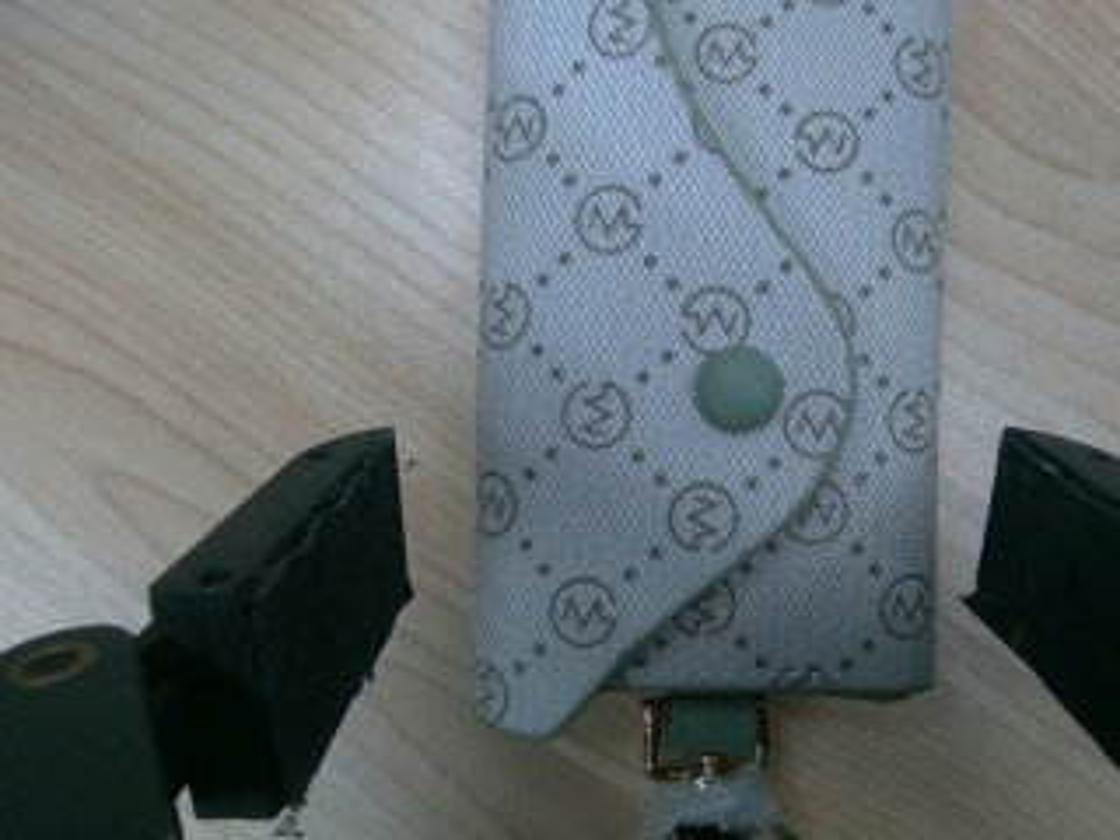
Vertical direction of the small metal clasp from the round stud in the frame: down
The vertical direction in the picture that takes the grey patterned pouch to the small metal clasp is down.
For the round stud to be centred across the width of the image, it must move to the left.
